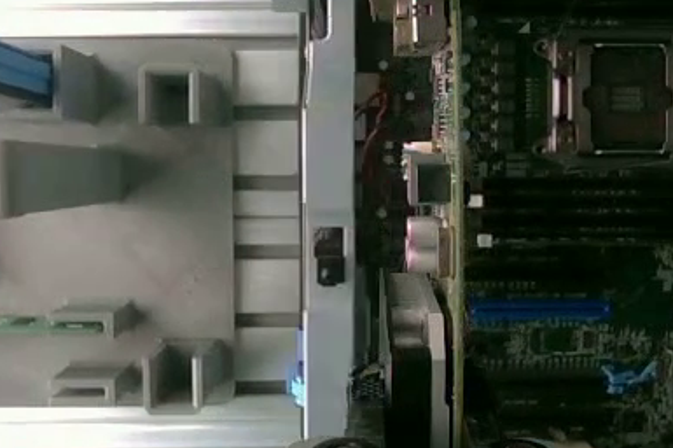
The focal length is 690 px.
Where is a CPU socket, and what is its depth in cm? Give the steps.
Pixel: (624, 86)
Opposite edges: (621, 30), (621, 160)
Span in pixels = 160 - 30 = 130 px
Actual span: about 7.1 cm
Distance from the camera = focal length * actual span / span in pixels = 690 * 7.1 / 130 = 37.7 cm
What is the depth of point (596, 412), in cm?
38.6
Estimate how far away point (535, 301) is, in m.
0.382
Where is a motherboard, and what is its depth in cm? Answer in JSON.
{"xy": [656, 210], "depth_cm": 38.1}
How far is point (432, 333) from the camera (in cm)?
13.8
